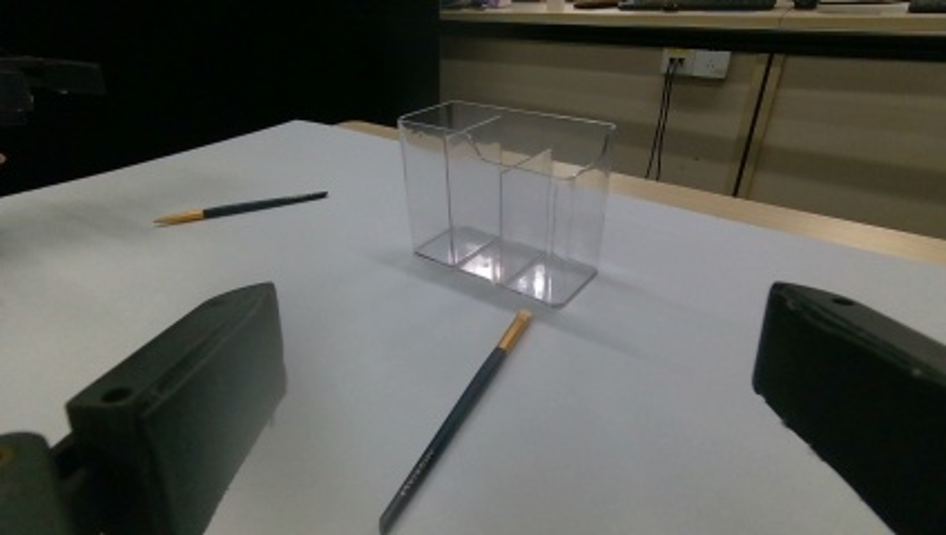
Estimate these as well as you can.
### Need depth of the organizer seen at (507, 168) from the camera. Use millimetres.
Close to 274 millimetres.

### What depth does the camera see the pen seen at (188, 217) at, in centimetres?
Maybe 42.2 centimetres.

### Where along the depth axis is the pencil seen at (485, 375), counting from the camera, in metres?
Looks like 0.245 metres.

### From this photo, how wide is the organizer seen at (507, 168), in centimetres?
Somewhere near 13.2 centimetres.

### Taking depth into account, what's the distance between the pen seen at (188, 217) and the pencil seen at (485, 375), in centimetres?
Best guess: 32.6 centimetres.

